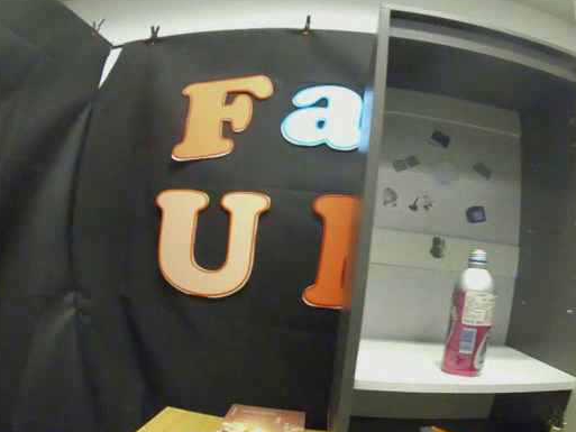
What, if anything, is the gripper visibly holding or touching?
Nothing visible
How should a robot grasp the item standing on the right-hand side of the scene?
It should grip the bottle gently around its middle and keep it upright.
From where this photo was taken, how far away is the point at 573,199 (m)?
0.464 metres.
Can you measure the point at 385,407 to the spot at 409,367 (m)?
Approximately 0.257 metres.
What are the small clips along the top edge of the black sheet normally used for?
Such clips are normally used to hold fabric or sheets in place.
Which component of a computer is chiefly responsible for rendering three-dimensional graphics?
The graphics processing unit
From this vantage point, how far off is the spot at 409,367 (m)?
Close to 0.447 metres.
